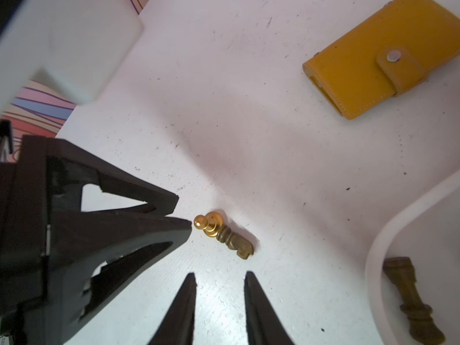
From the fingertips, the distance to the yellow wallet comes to 0.223 m.
